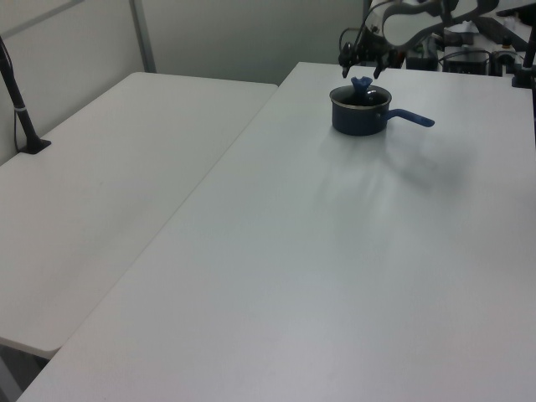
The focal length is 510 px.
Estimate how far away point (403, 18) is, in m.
1.08
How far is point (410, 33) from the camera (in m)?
1.09
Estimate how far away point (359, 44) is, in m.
1.32
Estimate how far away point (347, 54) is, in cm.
132.9
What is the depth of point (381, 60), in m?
1.36
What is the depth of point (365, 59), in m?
1.35
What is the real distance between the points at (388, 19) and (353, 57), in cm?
25.2
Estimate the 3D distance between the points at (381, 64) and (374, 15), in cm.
17.9
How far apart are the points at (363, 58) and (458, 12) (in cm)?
35.3
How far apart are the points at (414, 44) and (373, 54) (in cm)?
23.7
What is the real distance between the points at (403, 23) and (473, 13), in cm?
14.4
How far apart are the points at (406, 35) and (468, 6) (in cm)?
14.0
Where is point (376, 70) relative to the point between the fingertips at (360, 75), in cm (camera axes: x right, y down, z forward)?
4.4, -1.3, -0.2
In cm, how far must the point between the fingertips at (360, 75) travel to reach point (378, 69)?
5.0
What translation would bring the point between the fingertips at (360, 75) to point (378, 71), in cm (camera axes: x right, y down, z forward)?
4.7, -0.7, -1.8
